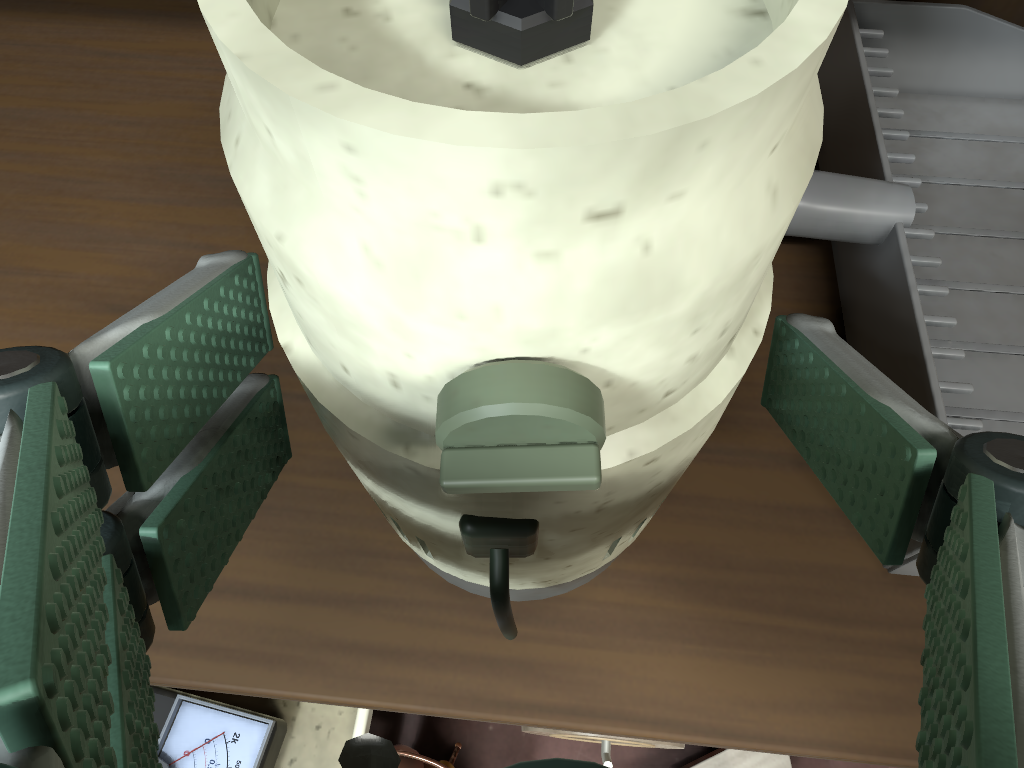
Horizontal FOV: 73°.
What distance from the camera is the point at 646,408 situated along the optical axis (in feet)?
0.375

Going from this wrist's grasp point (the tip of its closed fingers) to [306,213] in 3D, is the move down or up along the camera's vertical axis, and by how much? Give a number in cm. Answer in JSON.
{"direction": "up", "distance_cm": 2.0}

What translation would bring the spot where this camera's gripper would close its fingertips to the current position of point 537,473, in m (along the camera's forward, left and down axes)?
(-0.084, -0.001, 0.013)

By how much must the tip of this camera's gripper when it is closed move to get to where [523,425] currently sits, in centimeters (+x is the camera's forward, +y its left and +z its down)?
(-8.6, 0.1, 0.7)

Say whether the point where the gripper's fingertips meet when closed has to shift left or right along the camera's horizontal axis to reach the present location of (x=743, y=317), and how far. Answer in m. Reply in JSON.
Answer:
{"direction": "right", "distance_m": 0.037}

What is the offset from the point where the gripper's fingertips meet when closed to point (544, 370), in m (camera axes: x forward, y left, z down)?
(-0.087, -0.002, 0.000)

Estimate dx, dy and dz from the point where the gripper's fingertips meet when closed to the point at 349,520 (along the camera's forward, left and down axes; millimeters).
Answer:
(67, 60, 49)

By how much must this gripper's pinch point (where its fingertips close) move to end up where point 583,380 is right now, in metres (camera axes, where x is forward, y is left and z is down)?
(-0.084, -0.007, 0.001)

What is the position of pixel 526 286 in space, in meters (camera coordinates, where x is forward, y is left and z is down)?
(0.083, -0.002, -0.012)

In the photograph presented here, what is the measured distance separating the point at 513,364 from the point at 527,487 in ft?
0.056

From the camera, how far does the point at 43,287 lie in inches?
11.51

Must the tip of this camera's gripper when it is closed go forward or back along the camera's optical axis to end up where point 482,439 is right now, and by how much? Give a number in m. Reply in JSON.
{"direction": "back", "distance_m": 0.082}

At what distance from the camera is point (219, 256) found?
6.48 inches

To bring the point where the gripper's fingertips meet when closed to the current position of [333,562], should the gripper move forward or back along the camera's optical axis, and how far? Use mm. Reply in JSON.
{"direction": "forward", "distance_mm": 60}

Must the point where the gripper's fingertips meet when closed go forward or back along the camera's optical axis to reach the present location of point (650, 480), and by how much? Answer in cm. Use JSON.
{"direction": "back", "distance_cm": 4.0}

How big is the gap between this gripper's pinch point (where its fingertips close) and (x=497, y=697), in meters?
0.107

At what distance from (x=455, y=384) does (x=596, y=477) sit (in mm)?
22

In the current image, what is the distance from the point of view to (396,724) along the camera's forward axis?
499 millimetres

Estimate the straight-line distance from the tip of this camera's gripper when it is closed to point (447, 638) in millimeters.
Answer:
100

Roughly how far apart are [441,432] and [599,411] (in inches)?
0.85
